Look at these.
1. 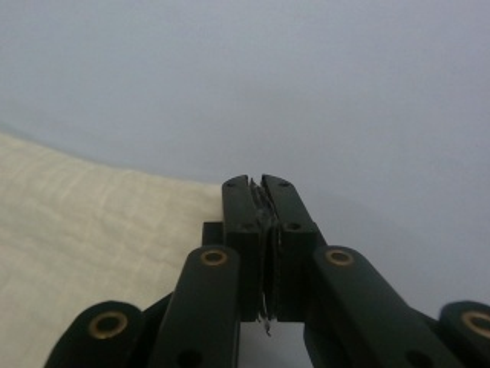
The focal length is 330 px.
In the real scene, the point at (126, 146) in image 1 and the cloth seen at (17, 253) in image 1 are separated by 67 mm, point to point.
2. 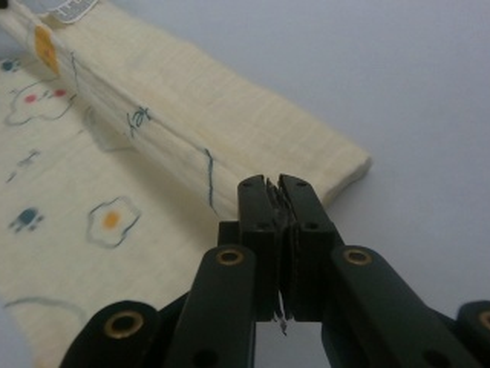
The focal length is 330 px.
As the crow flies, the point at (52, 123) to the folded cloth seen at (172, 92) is 85 mm.
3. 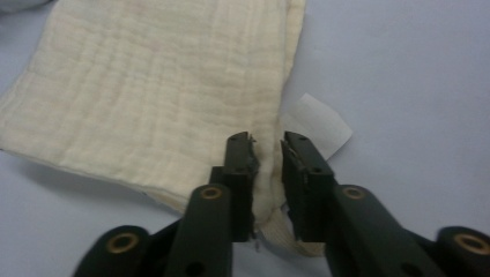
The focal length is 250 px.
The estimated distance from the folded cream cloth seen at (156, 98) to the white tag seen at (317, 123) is 87 mm.
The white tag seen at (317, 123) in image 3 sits 134 mm from the camera.
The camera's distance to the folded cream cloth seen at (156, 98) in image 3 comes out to 136 mm.
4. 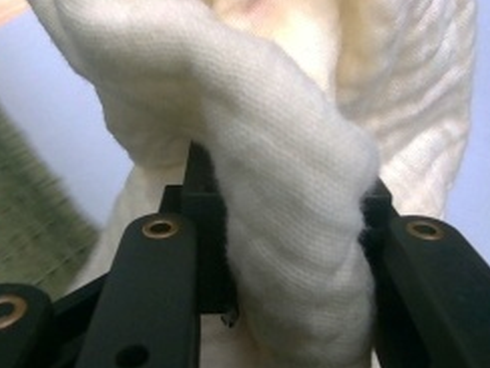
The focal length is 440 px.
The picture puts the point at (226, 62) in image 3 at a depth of 144 mm.
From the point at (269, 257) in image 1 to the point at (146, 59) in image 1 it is 156 mm.
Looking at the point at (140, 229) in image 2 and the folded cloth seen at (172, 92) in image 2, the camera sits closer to the point at (140, 229) in image 2.
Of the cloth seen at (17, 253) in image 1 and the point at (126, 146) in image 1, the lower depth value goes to the cloth seen at (17, 253) in image 1.
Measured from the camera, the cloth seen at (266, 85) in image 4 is 68 mm away.
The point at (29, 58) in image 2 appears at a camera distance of 270 mm.
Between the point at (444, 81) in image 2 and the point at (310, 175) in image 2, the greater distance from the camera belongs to the point at (444, 81) in image 2.
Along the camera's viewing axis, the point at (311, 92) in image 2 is 209 mm out.
